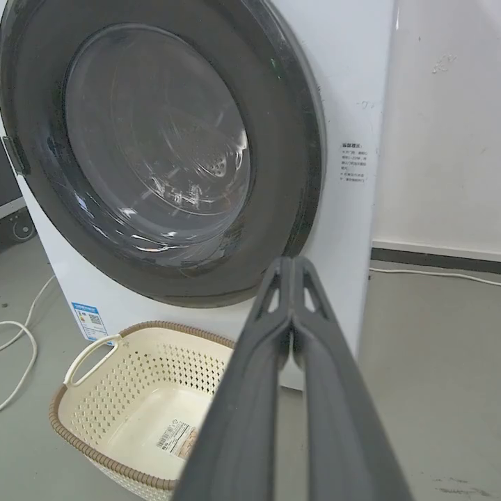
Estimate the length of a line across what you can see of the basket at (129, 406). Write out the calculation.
Real size ≈ 26.2 cm
Opposite edges: (102, 470), (165, 322)
Size in the image = sqrt((165 - 102)^2 + (470 - 322)^2) = 161 px
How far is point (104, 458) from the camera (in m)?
0.435
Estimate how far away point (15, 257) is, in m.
1.205
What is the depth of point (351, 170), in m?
0.411
